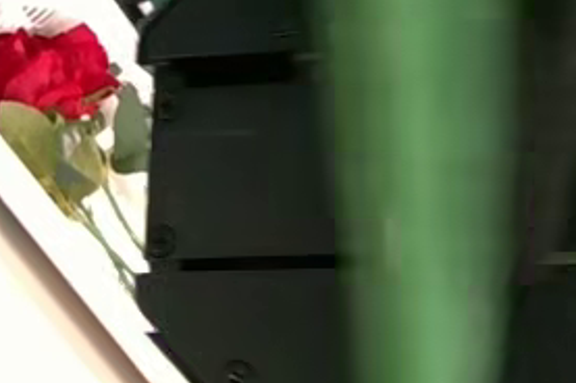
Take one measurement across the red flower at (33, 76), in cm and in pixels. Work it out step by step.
Physical size ≈ 5.5 cm
Endpoints: (30, 34), (37, 109)
Size in pixels = √((37 − 30)² + (109 − 34)²) = 75 px
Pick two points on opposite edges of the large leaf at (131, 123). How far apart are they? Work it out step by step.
Physical size ≈ 8.2 cm
Endpoints: (131, 86), (131, 171)
Size in pixels = 171 − 86 = 85 px
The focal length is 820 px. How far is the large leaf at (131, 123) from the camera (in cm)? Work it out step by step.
Distance = focal length × physical size ÷ size in pixels = 820 × 8.2 ÷ 85 = 79.1 cm
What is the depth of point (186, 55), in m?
0.105
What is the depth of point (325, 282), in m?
0.095
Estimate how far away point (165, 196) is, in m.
0.104
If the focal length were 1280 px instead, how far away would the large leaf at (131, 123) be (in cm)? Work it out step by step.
Distance = focal length × physical size ÷ size in pixels = 1280 × 8.2 ÷ 85 = 123.5 cm
